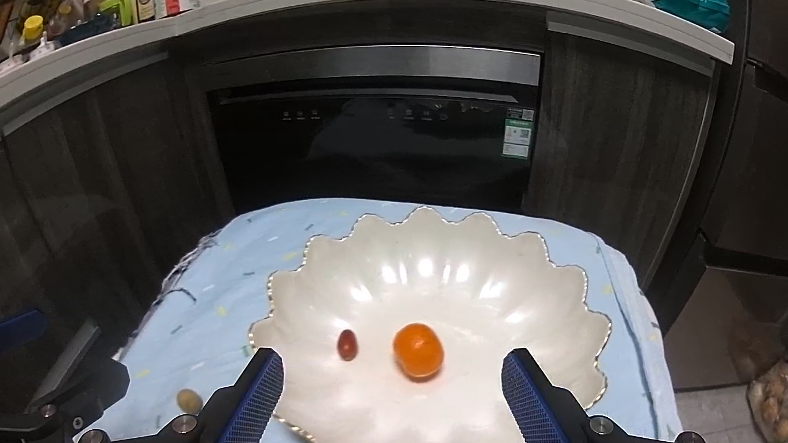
Does the orange fruit located at column 417, row 350 have a width smaller than 2 cm? Answer yes or no. -> No
the move from the orange fruit located at column 417, row 350 to the white scalloped bowl located at column 490, row 293 in camera left/right, up/down, forward/back? Use cm. No need to be exact. Use signs: + is left and down and forward. -> -8, -4, 8
